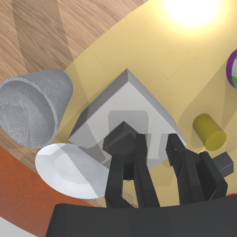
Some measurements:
the surface at (232, 181) distance to camera ... 31.6 cm.
the box at (128, 111) distance to camera ... 15.0 cm.
the cylinder at (209, 132) distance to camera ... 18.5 cm.
the plate at (71, 171) distance to camera ... 29.0 cm.
the cup at (32, 107) distance to camera ... 18.8 cm.
the block at (120, 140) distance to camera ... 14.4 cm.
nearer item, the surface at (56, 198) vs the surface at (207, 103) ... The surface at (207, 103).
the surface at (177, 121) camera range ... 23.0 cm.
